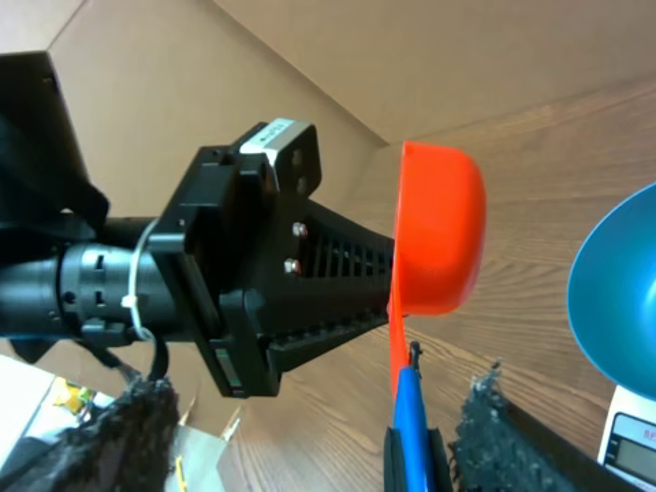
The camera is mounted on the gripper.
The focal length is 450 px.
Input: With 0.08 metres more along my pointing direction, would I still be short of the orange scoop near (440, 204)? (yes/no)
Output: No
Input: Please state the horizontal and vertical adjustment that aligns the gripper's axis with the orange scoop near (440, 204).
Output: Right: 0.037 metres, then up: 0.024 metres
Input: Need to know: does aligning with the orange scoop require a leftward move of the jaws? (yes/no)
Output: No
